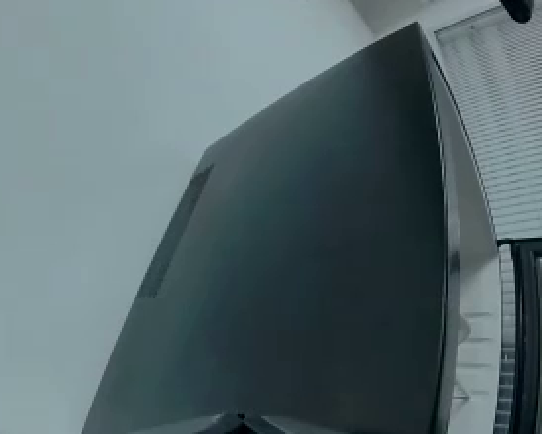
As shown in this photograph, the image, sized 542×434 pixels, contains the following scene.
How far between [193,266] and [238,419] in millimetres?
197

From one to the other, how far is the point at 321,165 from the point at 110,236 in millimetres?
277

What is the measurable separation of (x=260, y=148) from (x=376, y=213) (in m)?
0.190

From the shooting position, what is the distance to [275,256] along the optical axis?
0.200m

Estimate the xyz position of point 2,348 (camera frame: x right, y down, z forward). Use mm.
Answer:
(-289, 132, 224)

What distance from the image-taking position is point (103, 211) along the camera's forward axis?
0.349m

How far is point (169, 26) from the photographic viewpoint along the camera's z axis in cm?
52.2

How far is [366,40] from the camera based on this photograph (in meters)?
1.338

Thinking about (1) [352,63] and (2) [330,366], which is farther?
(1) [352,63]

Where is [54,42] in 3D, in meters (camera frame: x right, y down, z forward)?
(-0.309, -0.276, 0.354)

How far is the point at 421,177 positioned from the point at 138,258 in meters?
0.336

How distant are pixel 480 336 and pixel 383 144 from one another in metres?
0.390

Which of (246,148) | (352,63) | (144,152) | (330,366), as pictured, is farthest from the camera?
(144,152)

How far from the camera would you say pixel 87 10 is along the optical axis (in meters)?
0.405

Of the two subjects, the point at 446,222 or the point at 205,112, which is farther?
the point at 205,112

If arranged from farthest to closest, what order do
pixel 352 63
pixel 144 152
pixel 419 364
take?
1. pixel 144 152
2. pixel 352 63
3. pixel 419 364

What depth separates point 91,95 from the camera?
380mm

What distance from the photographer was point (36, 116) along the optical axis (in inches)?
12.49

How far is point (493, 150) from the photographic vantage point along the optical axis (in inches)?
27.66

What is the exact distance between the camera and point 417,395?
0.307 ft

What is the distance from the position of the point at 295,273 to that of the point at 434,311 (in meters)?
0.085

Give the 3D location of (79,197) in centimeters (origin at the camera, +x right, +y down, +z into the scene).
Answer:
(-24.0, -3.2, 33.3)
